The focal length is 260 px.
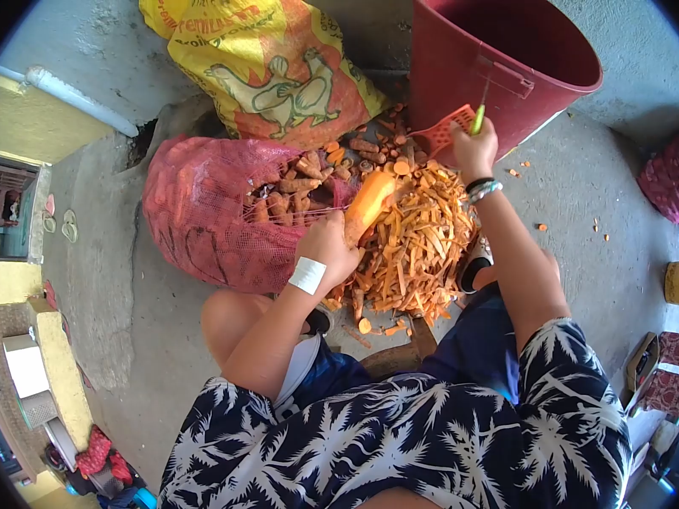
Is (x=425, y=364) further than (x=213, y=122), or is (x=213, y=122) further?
(x=213, y=122)

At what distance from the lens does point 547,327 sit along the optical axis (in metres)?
0.212

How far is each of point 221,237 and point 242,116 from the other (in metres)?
0.339

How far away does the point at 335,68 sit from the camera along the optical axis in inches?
22.05

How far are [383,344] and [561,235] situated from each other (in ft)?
2.496

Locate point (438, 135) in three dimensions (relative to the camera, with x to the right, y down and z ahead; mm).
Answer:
(152, -185, 353)

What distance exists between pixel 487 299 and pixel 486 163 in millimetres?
207

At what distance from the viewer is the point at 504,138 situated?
0.485 meters

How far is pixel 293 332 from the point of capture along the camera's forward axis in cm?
30.4

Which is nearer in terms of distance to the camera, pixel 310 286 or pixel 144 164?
pixel 310 286

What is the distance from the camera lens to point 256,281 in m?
0.677

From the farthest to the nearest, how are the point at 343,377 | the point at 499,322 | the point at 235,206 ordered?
the point at 235,206 → the point at 343,377 → the point at 499,322

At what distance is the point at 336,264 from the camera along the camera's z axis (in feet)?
1.022

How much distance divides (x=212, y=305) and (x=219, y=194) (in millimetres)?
381

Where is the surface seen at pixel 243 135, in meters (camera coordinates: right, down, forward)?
(-0.287, -0.355, 0.685)

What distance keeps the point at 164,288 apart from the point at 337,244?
990 millimetres

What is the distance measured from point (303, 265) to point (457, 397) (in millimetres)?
226

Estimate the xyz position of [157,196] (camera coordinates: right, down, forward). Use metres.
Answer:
(-0.516, -0.168, 0.596)

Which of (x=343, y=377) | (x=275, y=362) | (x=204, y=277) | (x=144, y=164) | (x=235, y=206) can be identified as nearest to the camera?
(x=275, y=362)

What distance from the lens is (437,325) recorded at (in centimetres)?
75.1

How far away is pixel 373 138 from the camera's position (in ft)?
2.650

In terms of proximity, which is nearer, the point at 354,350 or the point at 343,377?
the point at 343,377

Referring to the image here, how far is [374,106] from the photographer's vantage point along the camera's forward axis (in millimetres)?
732
